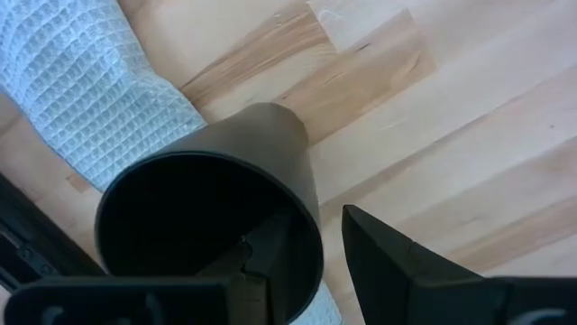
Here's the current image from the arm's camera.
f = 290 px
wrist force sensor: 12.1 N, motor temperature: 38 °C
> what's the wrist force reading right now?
12.1 N
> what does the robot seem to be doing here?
it seems to be handling a dark grey cup with its gripper, either picking it up or setting it down.
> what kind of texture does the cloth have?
a waffle-like grid
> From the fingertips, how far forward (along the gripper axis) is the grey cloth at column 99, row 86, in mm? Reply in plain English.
The remaining forward travel before the fingers are even with the grey cloth at column 99, row 86 is 94 mm.
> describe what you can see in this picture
a black gripper is at a dark grey cup, with a light blue textured cloth under it on a wooden surface.
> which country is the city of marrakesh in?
morocco
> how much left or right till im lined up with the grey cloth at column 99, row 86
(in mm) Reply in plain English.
The side offset from the fingertips to the grey cloth at column 99, row 86 works out to 133 mm left.
